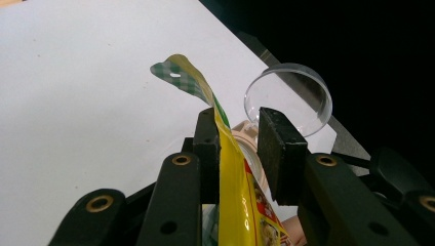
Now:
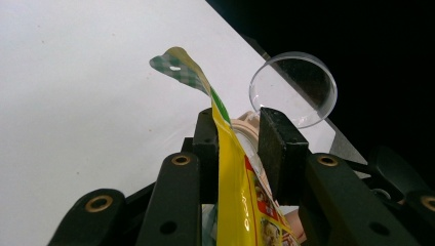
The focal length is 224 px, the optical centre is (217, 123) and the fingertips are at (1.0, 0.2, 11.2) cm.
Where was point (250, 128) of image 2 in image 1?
[246, 139]
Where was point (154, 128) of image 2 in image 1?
[152, 138]
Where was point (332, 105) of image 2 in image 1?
[329, 114]
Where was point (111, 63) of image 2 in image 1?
[109, 70]
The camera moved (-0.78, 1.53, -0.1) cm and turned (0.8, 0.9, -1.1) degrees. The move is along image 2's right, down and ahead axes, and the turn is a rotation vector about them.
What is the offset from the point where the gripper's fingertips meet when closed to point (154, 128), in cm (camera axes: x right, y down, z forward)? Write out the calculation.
Same point in image 1: (152, 138)
Lens distortion: small
Without the rotation = (152, 138) rotated by (-0.8, -0.9, 1.1) degrees = (148, 140)
Disparity in y = 140 - 128 = 12 px
Pixels from centre = 140 - 123 = 17 px
Depth = (focal length * move down - pixels from centre * move ahead) / disparity = (224 * 1.53 - 17 * (-0.1)) / 12 = (342.72 - (-1.7)) / 12 = 344.42 / 12 = 28.7 cm
Right of the camera = (x - centre x) * depth / focal length = (154 - 217) * 28.7 / 224 = -8.1 cm
Down from the camera = (y - centre y) * depth / focal length = (128 - 123) * 28.7 / 224 = 0.6 cm
From the fingertips = (right, down, depth) - fingertips = (-8.1, 0.6, 28.7) - (1.0, 0.2, 11.2) = (-9.1, 0.4, 17.5) cm
Between the fingers? no
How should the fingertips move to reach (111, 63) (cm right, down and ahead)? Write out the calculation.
Same point in image 1: (109, 70)
Lens distortion: small
Without the rotation = (109, 70) rotated by (-0.8, -0.9, 1.1) degrees = (106, 71)
Disparity in y = 71 - 63 = 8 px, too small to triangulate
Depth ≈ 29.8 cm
Right of the camera ≈ -14.3 cm
Down from the camera ≈ -8.1 cm
From the fingertips = (right, down, depth) - fingertips = (-14.3, -8.1, 29.8) - (1.0, 0.2, 11.2) = (-15.3, -8.3, 18.6) cm
Between the fingers? no
